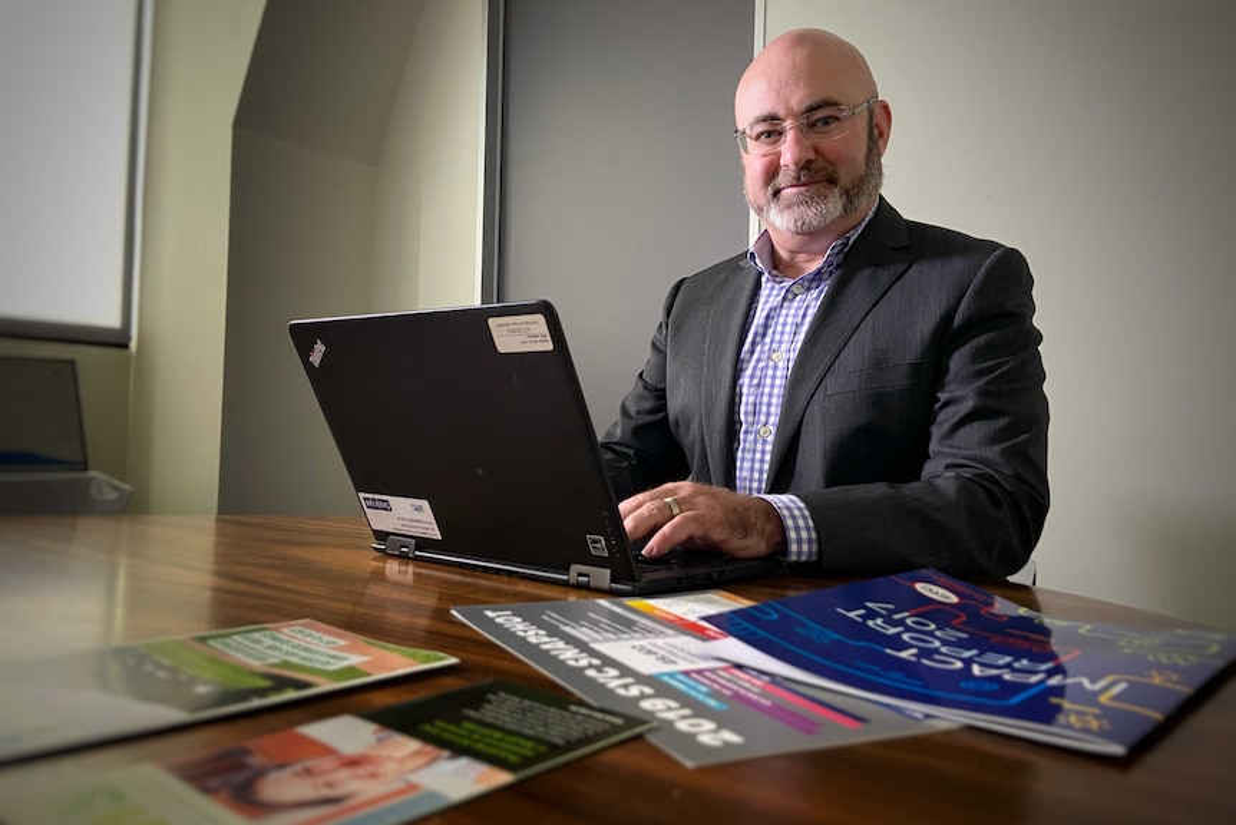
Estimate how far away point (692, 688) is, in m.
0.54
